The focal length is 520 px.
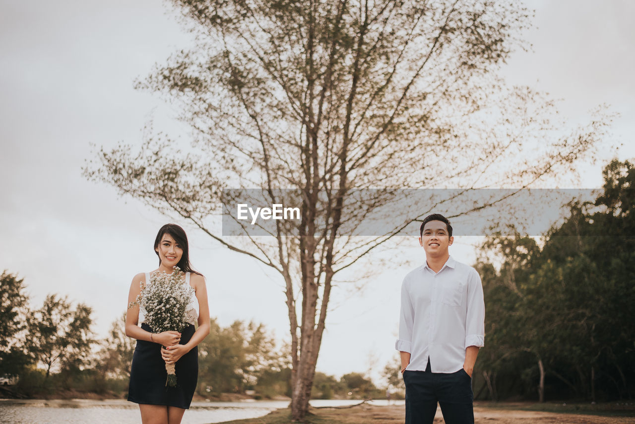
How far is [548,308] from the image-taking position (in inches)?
1092

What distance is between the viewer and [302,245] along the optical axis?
550 inches

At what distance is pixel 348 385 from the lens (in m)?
49.1

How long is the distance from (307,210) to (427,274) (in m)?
10.2

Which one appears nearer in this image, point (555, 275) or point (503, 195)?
point (503, 195)

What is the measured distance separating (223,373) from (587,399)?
27.3 m

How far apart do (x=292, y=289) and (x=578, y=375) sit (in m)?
31.4

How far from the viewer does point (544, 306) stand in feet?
90.2

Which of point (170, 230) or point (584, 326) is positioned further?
point (584, 326)

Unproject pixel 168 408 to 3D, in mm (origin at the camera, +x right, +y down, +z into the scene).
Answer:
(-979, 1289, 3387)

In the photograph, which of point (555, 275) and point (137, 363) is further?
point (555, 275)

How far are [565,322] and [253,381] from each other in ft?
90.3

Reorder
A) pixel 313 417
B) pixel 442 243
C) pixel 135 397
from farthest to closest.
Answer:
pixel 313 417, pixel 442 243, pixel 135 397

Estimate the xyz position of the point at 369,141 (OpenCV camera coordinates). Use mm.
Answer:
(1425, -1943, 14172)

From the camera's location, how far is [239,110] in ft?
47.4

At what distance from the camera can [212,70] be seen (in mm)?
14312

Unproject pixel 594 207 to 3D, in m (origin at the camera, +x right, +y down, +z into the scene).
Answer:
(15.16, -0.26, 28.20)

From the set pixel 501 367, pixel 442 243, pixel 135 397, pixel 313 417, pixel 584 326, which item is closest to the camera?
pixel 135 397

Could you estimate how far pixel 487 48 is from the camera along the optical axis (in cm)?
1318

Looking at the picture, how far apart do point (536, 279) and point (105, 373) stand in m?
24.8

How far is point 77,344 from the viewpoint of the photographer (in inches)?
1037

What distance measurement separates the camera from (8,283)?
21281 mm

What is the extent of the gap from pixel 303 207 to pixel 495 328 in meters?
27.2
